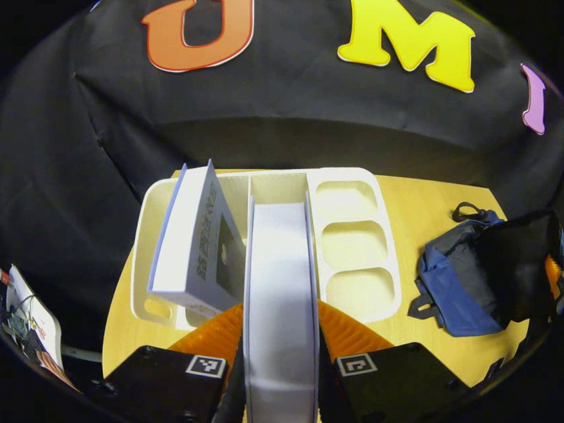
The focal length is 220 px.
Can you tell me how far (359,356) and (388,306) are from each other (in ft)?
0.599

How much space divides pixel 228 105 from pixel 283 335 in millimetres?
505

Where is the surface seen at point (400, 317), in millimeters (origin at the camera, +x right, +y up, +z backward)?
(219, -220, -298)

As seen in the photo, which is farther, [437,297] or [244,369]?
[437,297]

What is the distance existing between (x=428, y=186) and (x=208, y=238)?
2.117ft

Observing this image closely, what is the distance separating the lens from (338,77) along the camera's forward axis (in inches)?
13.98

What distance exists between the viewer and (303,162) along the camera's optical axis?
53.7cm

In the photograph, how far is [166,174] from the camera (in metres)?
0.621

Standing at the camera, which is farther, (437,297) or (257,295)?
(437,297)

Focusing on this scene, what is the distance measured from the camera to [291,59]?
1.097 feet

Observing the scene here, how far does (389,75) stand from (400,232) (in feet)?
1.338

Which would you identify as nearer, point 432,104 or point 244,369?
point 244,369

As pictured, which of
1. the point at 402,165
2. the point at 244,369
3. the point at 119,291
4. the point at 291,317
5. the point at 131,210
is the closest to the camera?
the point at 244,369

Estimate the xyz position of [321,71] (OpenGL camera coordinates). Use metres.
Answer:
(0.085, 0.338, -0.349)

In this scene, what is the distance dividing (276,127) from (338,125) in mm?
143

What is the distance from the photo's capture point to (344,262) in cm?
24.0

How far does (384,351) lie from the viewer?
6.1cm

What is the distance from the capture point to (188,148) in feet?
1.723

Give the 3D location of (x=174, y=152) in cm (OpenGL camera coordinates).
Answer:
(-31.5, 19.9, -54.5)

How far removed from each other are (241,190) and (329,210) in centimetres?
12.9

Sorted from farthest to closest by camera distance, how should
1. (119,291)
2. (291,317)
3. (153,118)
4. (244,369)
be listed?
(153,118) → (119,291) → (291,317) → (244,369)

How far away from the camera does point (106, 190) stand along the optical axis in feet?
1.786

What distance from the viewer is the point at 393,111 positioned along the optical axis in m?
0.391
